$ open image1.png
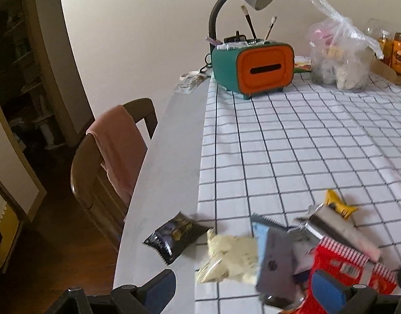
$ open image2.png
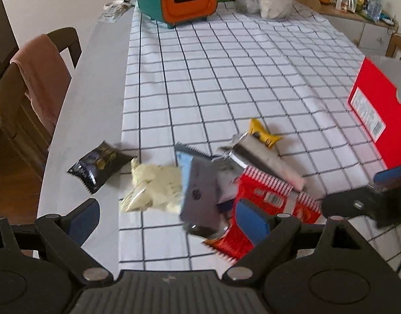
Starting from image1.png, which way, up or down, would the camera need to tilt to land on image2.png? Down.
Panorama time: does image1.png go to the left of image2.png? Yes.
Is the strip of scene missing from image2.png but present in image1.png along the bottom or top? Top.
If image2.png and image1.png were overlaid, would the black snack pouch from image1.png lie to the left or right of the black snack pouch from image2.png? Right.
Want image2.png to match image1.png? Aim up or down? Up.
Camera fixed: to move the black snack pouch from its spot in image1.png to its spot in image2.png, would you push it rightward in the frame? No.
